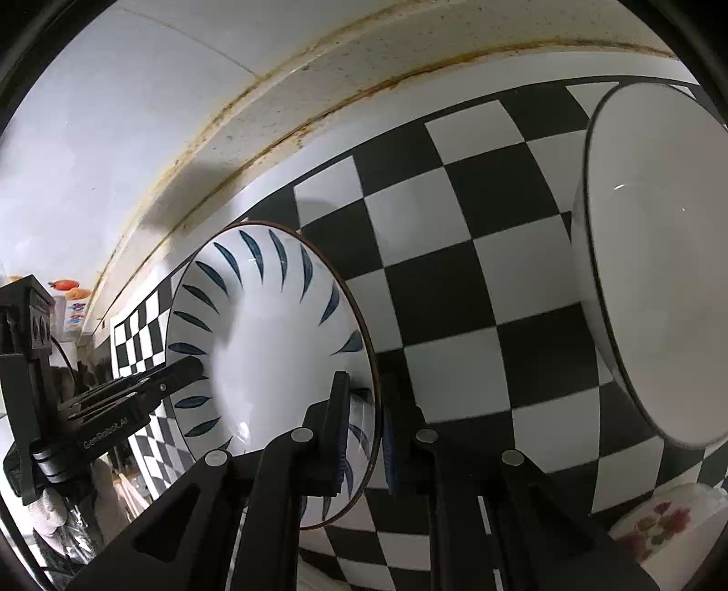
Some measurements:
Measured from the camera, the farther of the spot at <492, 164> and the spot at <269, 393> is the spot at <269, 393>.
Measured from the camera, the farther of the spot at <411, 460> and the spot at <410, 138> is the spot at <410, 138>.
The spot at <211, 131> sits 13.8 cm from the camera.
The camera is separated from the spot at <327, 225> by 14.5 cm.
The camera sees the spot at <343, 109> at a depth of 13.9 cm.
